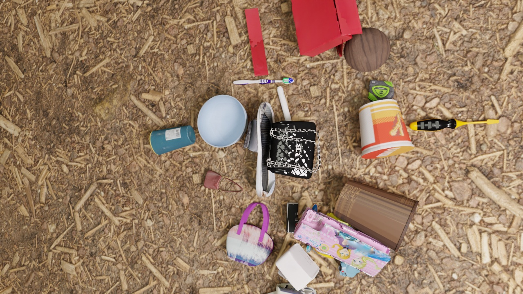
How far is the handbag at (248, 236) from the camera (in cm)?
105.7
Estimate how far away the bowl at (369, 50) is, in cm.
98.5
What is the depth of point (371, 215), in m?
0.855
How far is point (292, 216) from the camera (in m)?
1.015
